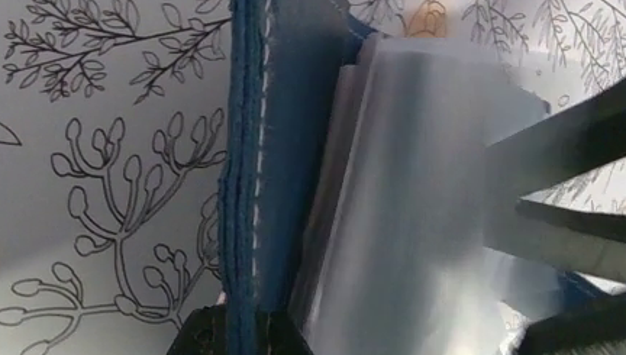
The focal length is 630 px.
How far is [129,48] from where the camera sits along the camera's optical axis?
0.101 metres

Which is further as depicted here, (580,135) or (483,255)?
(483,255)

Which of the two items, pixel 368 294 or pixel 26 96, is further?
pixel 368 294

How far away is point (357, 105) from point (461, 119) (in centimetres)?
2.3

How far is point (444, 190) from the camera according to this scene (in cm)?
13.6

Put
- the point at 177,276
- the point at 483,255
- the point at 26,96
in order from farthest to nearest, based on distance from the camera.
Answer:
the point at 483,255 → the point at 177,276 → the point at 26,96

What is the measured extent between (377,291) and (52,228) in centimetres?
6.6

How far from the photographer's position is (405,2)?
148mm

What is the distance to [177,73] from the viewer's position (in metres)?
0.109

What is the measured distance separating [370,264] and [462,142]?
0.032m

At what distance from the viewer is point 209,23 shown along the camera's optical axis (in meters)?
0.111

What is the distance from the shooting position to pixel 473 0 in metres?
0.168

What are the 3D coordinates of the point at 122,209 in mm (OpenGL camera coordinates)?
(-34, -6, -110)

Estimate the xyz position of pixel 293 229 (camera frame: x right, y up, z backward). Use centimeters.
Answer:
(-0.4, -1.0, -12.0)

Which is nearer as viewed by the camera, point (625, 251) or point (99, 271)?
point (99, 271)

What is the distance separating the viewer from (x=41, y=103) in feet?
0.303

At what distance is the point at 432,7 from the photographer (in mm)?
157

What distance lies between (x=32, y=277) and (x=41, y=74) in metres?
0.034

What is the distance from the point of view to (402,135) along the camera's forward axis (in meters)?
0.131

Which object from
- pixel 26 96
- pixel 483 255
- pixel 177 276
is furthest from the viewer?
pixel 483 255

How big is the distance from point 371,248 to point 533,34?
0.340ft

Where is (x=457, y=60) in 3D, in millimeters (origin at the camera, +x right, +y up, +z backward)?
(30, 25, -135)

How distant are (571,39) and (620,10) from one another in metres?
0.037
